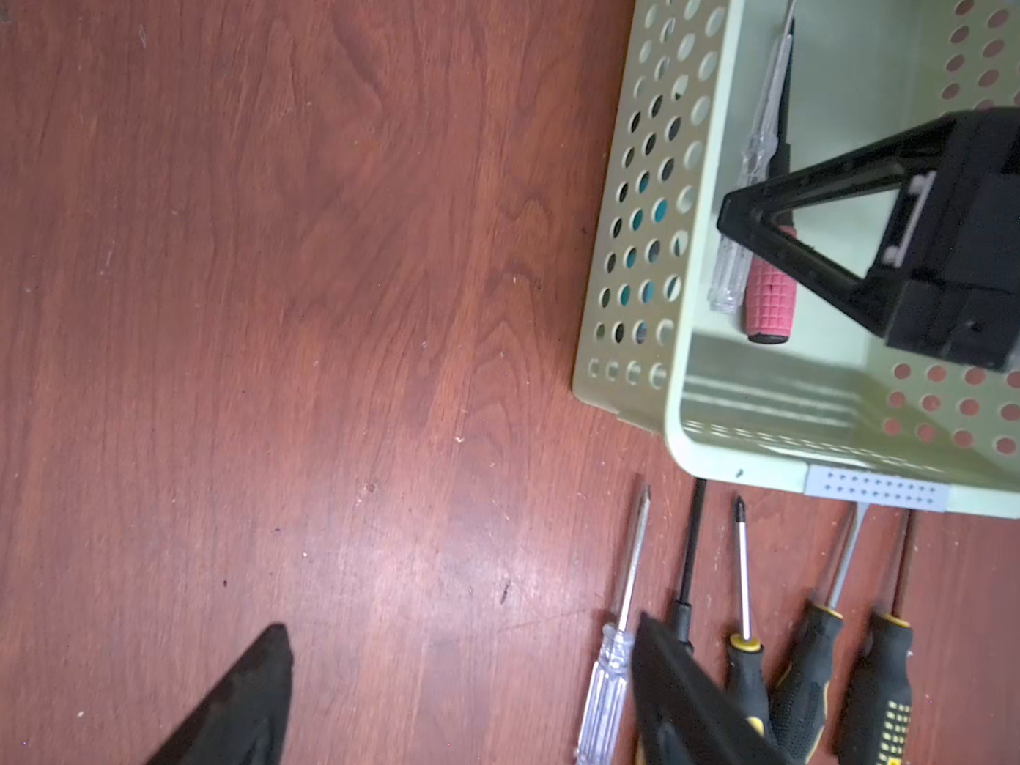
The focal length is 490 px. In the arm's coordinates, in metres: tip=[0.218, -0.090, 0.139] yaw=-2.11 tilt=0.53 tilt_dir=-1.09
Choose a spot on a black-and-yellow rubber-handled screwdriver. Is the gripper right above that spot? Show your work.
Black-and-yellow rubber-handled screwdriver: pixel (802, 688)
Going straight down, the gripper lands at: (384, 465)
Gap right in the picture ≈ 0.228 m
Gap up in the picture ≈ -0.129 m
Picture right, in the arm's axes = (cos(yaw), sin(yaw)) = (cos(-2.11), sin(-2.11)) = (-0.513, -0.858)
Picture up, in the arm's axes = (-sin(yaw), cos(yaw)) = (0.858, -0.513)
Move = gap right × picture right + gap up × picture up = 0.228 × (-0.513, -0.858) + (-0.129) × (0.858, -0.513) = (-0.228, -0.129) m
Target = tip + move = (0.218, -0.090) + (-0.228, -0.129) = (-0.010, -0.219) m
Length of the move = √((-0.228)² + (-0.129)²) = 0.262 m
Lined up (within 0.02 m)? 0.262 ≥ 0.02, so no
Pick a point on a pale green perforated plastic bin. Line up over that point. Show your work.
Pale green perforated plastic bin: pixel (914, 44)
Going straight down, the gripper lands at: (384, 465)
Gap right in the picture ≈ 0.309 m
Gap up in the picture ≈ 0.214 m
Picture right, in the arm's axes = (cos(yaw), sin(yaw)) = (cos(-2.11), sin(-2.11)) = (-0.513, -0.858)
Picture up, in the arm's axes = (-sin(yaw), cos(yaw)) = (0.858, -0.513)
Move = gap right × picture right + gap up × picture up = 0.309 × (-0.513, -0.858) + 0.214 × (0.858, -0.513) = (0.025, -0.375) m
Target = tip + move = (0.218, -0.090) + (0.025, -0.375) = (0.243, -0.465) m
Length of the move = √(0.025² + (-0.375)²) = 0.376 m
Lined up before the move (within 0.02 m)? 0.376 ≥ 0.02, so no
